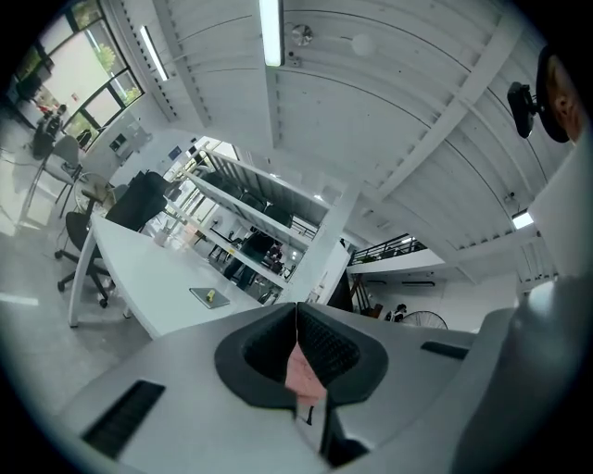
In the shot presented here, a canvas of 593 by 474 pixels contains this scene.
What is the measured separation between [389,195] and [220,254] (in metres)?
5.043

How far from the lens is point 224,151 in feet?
19.797

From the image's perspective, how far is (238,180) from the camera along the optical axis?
82.21 inches

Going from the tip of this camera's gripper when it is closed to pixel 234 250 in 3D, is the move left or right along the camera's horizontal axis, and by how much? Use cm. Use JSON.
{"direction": "left", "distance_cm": 60.2}

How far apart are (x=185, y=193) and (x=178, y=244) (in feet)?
20.387

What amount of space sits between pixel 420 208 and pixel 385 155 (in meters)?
1.150

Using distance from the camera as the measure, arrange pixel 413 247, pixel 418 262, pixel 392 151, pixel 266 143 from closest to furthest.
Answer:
pixel 392 151
pixel 266 143
pixel 418 262
pixel 413 247

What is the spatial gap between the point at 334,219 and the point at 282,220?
0.821m

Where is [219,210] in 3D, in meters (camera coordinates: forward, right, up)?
(7.654, -4.658, 1.560)

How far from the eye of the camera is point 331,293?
3.782 metres

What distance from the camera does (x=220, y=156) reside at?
1.635 meters

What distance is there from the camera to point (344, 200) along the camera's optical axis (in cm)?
208.6

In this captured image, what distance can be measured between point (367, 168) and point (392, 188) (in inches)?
20.49

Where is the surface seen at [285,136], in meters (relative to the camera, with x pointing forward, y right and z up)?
(2.258, -0.215, 1.847)

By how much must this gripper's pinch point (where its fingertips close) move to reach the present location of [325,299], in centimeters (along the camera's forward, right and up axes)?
(365.1, 79.1, -173.6)

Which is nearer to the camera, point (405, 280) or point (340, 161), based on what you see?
point (340, 161)

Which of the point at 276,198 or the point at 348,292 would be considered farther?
the point at 348,292

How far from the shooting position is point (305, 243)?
1329mm

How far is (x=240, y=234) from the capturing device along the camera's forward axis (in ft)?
25.156

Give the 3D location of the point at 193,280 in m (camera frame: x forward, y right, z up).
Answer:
(0.752, -0.663, -0.282)

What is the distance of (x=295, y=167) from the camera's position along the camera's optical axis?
2423mm

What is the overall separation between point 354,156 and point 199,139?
6.258 meters

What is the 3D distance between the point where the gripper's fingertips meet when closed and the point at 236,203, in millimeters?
1533

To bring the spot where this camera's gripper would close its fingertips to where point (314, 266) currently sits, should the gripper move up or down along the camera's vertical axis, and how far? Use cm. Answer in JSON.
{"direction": "down", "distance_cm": 33.0}

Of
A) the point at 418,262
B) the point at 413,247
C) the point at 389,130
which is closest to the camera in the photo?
the point at 389,130

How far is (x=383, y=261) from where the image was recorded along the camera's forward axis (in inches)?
189.41

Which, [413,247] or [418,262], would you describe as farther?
[413,247]
